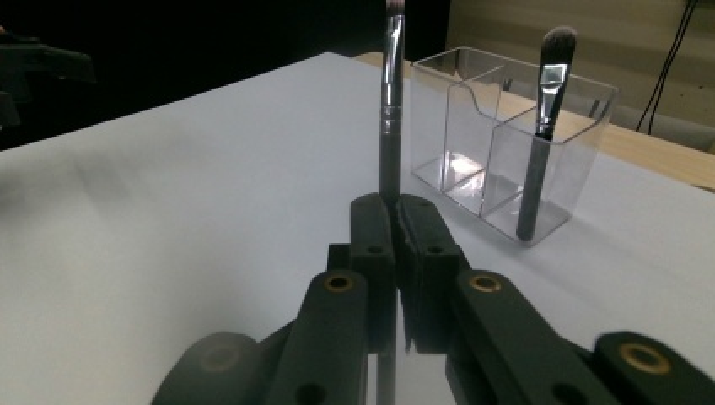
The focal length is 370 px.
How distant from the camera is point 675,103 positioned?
114.5 centimetres

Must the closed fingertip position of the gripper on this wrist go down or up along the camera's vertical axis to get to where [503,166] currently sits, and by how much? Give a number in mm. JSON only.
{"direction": "up", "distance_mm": 30}

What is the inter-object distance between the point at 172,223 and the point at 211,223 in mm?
36

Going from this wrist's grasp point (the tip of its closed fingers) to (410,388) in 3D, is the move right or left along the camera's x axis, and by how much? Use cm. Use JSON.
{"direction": "right", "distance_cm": 1.9}

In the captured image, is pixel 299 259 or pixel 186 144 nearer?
pixel 299 259

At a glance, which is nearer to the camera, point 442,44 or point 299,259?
point 299,259

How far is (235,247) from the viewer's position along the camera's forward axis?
11.20 inches

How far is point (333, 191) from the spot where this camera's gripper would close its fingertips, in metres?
0.218

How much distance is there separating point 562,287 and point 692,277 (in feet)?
0.262

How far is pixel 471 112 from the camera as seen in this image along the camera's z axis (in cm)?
24.3

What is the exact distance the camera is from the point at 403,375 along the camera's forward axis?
19.7 centimetres

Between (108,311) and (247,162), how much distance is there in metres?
0.182

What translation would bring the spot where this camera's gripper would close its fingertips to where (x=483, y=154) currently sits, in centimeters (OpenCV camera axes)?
(7.8, -3.9, 13.8)

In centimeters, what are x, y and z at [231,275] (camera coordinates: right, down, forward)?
(-8.9, 5.3, 26.2)

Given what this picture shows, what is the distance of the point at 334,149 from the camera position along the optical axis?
15.12 inches

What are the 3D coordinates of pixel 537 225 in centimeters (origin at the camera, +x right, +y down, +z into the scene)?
(12.2, 1.6, 24.6)

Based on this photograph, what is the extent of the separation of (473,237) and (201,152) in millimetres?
299

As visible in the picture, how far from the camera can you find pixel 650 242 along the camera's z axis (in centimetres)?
25.1

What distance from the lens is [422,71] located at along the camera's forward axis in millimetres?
267

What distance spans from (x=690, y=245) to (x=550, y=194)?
4.36 inches

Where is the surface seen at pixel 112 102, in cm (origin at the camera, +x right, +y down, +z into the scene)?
(-50.6, -20.5, 75.2)

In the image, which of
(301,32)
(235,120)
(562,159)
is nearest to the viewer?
(562,159)

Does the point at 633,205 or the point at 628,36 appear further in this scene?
the point at 628,36

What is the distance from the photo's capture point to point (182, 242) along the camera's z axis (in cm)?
29.4

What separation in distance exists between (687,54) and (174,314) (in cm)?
146.0

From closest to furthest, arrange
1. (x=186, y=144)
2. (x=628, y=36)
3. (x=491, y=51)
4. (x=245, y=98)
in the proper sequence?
(x=186, y=144)
(x=245, y=98)
(x=628, y=36)
(x=491, y=51)

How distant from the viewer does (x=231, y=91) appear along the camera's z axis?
1.752 feet
